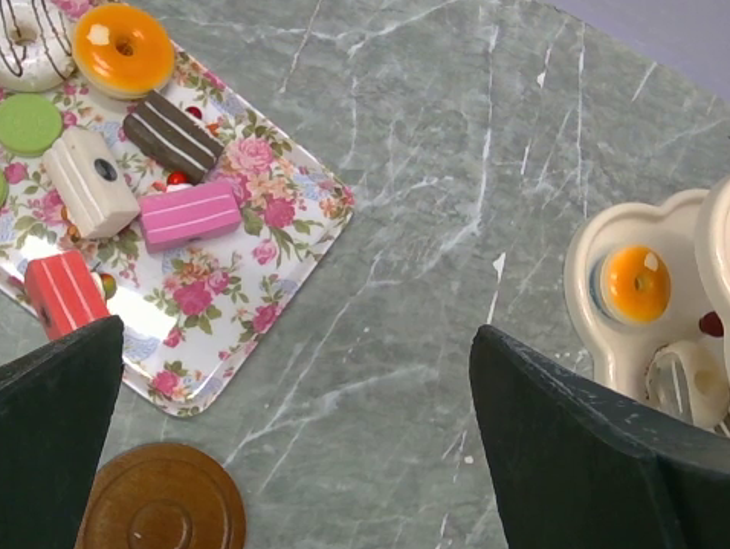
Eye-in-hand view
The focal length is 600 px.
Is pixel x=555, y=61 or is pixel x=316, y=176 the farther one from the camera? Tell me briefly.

It would be pixel x=555, y=61.

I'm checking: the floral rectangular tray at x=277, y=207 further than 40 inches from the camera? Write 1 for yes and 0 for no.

0

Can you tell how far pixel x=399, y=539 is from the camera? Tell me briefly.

The depth is 17.2 inches.

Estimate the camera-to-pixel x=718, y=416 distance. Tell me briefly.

It's about 20.8 inches away.

